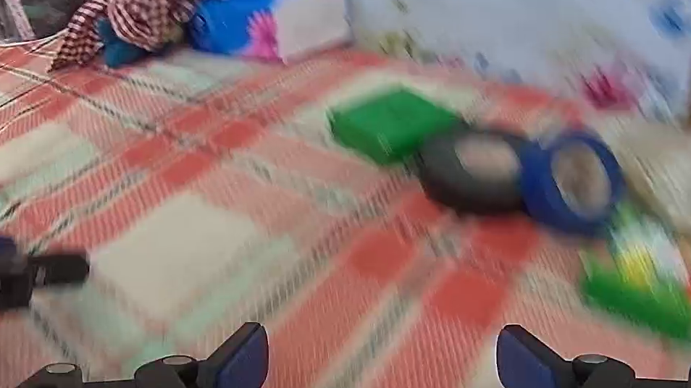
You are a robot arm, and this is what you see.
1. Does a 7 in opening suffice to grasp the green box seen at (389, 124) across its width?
Yes
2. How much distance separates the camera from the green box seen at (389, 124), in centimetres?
Approximately 32.9 cm
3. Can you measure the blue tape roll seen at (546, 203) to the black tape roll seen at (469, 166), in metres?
Approximately 0.052 m
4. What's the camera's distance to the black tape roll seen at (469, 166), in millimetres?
Approximately 300 mm
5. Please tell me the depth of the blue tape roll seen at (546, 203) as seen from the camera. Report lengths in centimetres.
Approximately 26.7 cm
